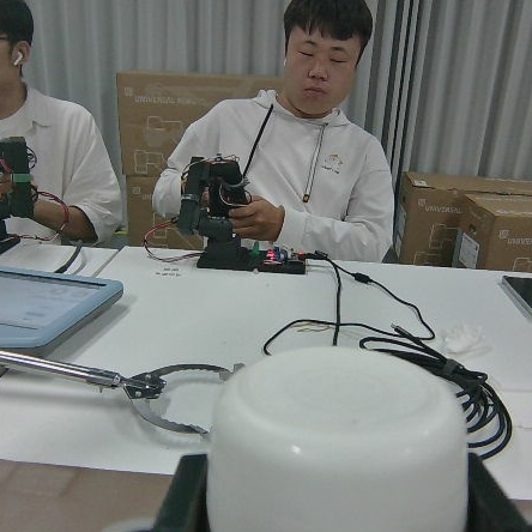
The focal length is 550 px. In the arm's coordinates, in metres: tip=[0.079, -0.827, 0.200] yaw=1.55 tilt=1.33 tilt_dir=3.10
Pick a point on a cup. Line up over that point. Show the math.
Cup: at (339, 464)
Where the gripper would land: (328, 484)
Gap right in the picture: about -0.004 m
Gap up in the picture: about -0.046 m, ignoring height (the point only appears above the landing spot because of the viewpoint)
Picture right, in the arm's axes = (cos(yaw), sin(yaw)) = (cos(1.55), sin(1.55)) = (0.021, 1.000)
Picture up, in the arm's axes = (-sin(yaw), cos(yaw)) = (-1.000, 0.021)
Move = gap right * picture right + gap up * picture up = -0.004 * (0.021, 1.000) + (-0.046) * (-1.000, 0.021) = (0.046, -0.005) m
Target = tip + move = (0.079, -0.827) + (0.046, -0.005) = (0.125, -0.832) m
Distance to move = sqrt(0.046^2 + (-0.005)^2) = 0.046 m
Lined up before the move (within 0.02 m)? 0.046 >= 0.02, so no
